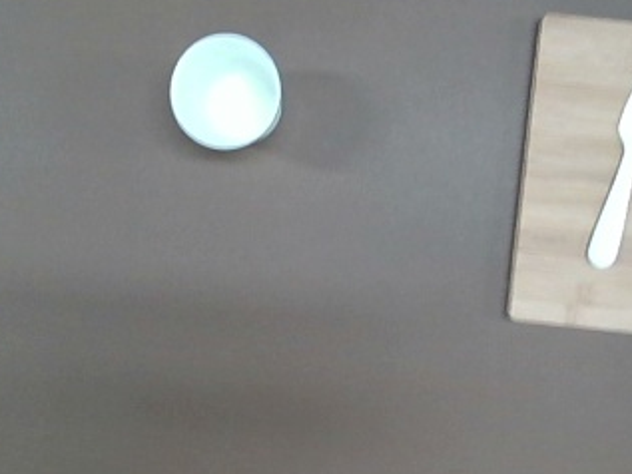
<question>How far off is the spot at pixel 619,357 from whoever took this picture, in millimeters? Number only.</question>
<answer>596</answer>
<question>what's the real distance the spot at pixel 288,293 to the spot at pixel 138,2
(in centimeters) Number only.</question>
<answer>25.8</answer>
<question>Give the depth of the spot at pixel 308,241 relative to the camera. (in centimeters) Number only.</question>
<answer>61.9</answer>
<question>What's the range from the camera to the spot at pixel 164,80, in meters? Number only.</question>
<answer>0.628</answer>
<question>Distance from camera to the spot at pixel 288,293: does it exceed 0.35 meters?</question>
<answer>yes</answer>
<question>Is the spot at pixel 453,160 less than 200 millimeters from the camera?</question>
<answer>no</answer>
